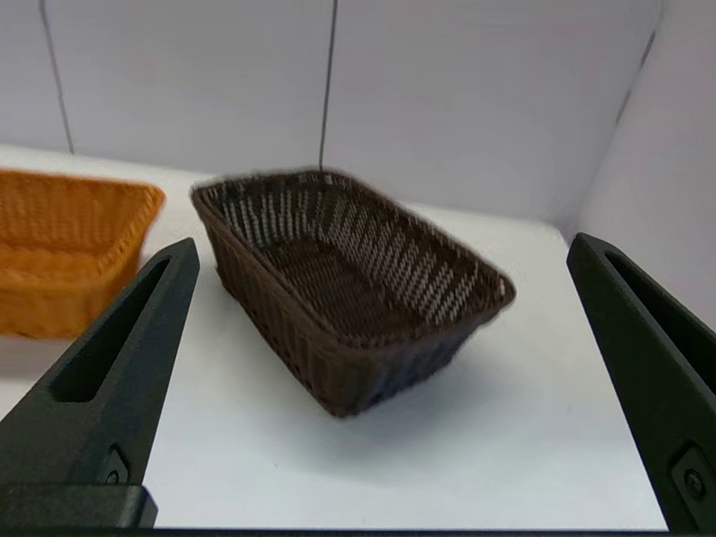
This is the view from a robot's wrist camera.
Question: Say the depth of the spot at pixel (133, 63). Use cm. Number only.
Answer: 64.2

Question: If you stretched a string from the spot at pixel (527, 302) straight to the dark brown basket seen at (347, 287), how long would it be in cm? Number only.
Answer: 22.3

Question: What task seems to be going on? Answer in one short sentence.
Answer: The gripper seems to be approaching a basket, perhaps to pick it up or move it.

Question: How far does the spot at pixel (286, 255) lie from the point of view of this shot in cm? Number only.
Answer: 55.1

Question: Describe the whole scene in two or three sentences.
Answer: Two woven-style baskets, one dark brown and one orange-tan, sit on a white surface in front of pale panels. The dark brown one is near the middle, while the orange-tan one is partly cut off at the left edge. Two black gripper fingers reach in from the left and right sides.

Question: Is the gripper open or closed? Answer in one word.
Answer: Open

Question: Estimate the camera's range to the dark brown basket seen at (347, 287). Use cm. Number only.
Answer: 51.8

